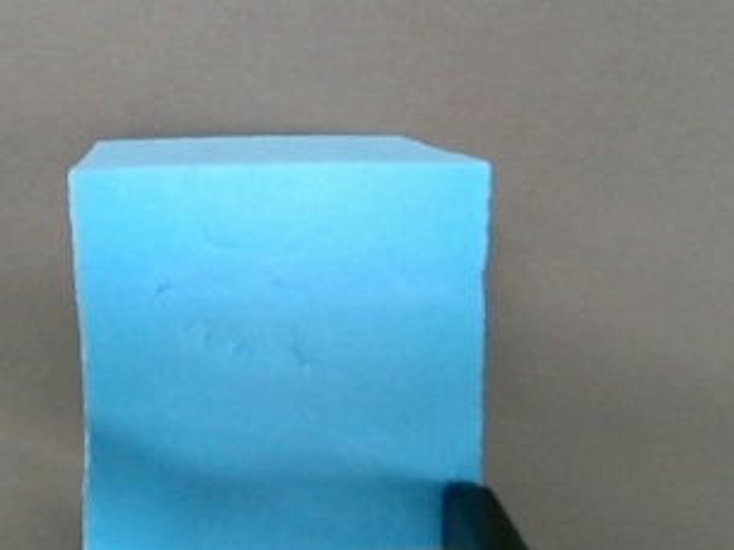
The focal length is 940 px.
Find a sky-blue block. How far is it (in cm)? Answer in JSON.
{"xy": [283, 288], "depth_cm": 13.9}
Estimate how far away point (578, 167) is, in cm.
19.3
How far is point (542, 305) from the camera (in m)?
0.196
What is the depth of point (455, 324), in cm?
14.2
